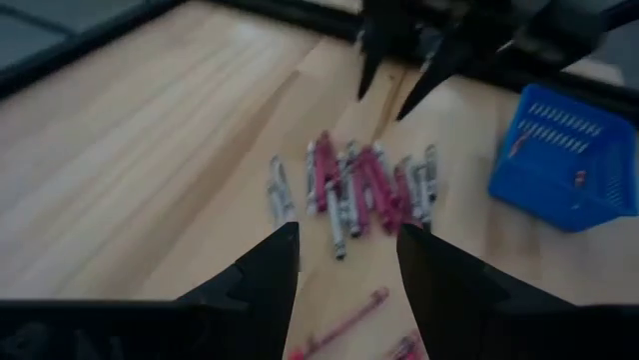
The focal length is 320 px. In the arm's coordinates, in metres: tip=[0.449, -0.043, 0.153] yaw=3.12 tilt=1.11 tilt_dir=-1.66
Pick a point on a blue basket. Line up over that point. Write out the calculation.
Blue basket: at (564, 168)
Spot straight below the gripper: below the image
Offset right in the image ~ 0.293 m
Offset up in the image ~ 0.207 m
Image right, in the arm's axes = (cos(yaw), sin(yaw)) = (cos(3.12), sin(3.12)) = (-1.000, 0.022)
Image up, in the arm's axes = (-sin(yaw), cos(yaw)) = (-0.022, -1.000)
Move = offset right * image right + offset up * image up = 0.293 * (-1.000, 0.022) + 0.207 * (-0.022, -1.000) = (-0.298, -0.201) m
Goal = tip + move = (0.449, -0.043) + (-0.298, -0.201) = (0.151, -0.244) m
Length of the move = sqrt((-0.298)**2 + (-0.201)**2) = 0.359 m
Lined up before the move (within 0.02 m)? 0.359 >= 0.02, so no
